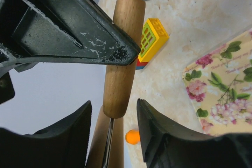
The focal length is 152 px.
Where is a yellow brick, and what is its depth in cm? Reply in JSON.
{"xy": [151, 36], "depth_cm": 36.1}
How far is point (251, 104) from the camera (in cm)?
22.8
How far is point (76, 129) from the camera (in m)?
0.082
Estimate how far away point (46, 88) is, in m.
0.624
